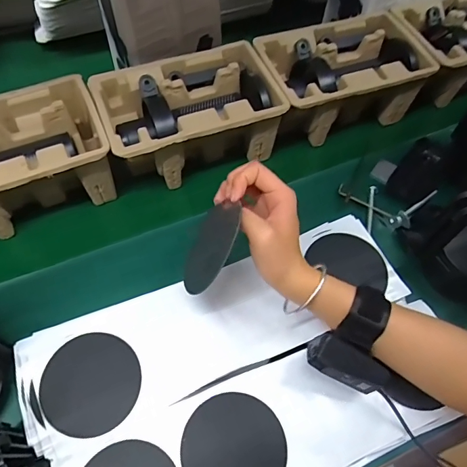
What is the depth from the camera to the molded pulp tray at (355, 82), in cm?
60.0
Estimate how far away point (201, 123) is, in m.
0.51
